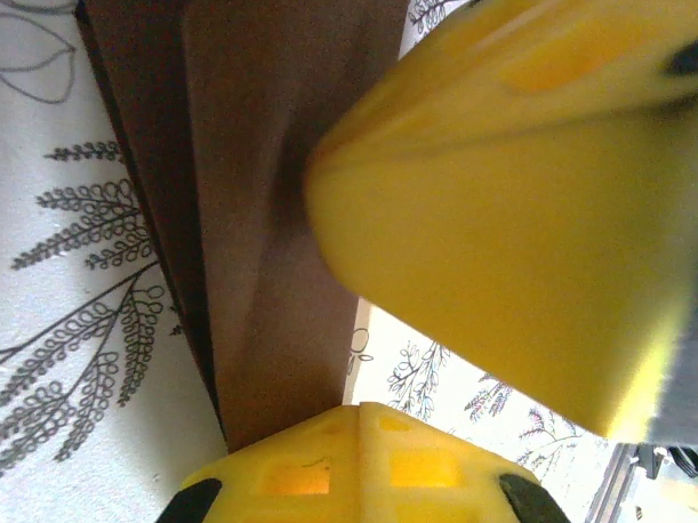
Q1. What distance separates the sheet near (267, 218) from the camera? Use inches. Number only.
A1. 2.8

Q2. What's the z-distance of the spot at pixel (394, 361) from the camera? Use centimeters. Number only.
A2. 10.6

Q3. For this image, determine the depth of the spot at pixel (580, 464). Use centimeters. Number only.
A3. 22.5

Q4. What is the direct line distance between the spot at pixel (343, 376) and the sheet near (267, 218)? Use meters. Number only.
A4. 0.038

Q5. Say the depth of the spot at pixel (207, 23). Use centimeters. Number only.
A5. 6.1

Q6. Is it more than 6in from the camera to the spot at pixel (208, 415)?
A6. nope

